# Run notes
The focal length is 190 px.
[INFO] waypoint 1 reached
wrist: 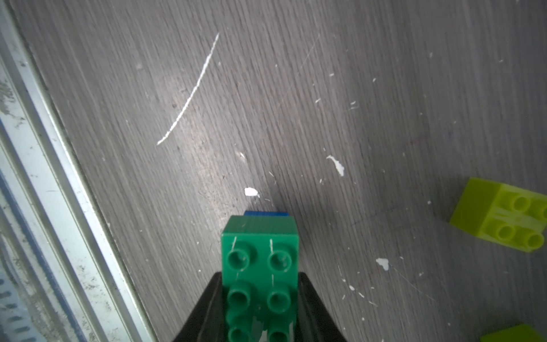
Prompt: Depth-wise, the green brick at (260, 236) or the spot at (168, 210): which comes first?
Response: The green brick at (260, 236).

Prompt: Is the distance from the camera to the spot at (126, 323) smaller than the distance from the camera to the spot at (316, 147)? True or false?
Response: False.

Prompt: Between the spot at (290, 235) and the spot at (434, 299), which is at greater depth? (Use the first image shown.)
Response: The spot at (434, 299).

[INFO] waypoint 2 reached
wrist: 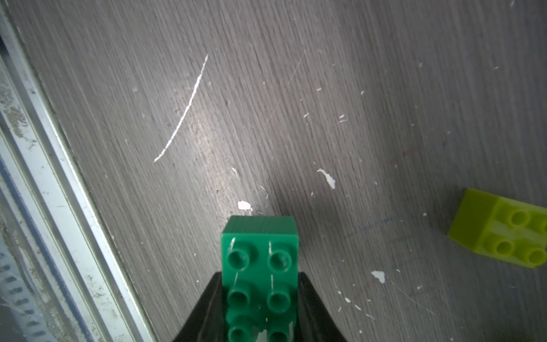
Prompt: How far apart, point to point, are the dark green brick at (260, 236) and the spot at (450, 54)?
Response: 141 millimetres.

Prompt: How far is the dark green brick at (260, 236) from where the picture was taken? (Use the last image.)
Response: 77 millimetres.

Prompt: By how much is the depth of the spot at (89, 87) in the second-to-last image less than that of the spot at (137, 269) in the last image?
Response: 27 millimetres.

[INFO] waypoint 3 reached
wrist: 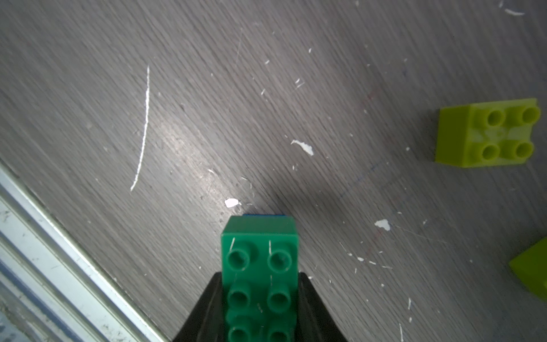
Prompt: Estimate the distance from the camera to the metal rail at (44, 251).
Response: 150 millimetres.

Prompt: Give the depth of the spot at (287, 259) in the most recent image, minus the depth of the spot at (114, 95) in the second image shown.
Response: -61 millimetres.

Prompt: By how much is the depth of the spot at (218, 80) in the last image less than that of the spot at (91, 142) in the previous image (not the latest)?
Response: 27 millimetres.

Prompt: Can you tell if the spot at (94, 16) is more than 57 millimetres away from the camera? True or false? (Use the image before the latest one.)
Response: True.

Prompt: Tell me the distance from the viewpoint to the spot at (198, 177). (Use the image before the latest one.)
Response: 139 millimetres.

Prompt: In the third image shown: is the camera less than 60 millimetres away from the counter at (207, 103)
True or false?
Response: False.

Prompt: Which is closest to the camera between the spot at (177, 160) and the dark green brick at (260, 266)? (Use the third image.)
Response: The dark green brick at (260, 266).

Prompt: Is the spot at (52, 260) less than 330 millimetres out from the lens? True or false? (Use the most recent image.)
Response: True.

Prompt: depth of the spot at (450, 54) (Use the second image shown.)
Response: 108 millimetres.

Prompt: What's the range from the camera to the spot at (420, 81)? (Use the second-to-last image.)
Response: 112 millimetres.

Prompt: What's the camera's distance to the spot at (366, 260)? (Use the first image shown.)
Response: 136 millimetres.

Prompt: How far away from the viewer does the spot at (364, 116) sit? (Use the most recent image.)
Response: 118 millimetres.

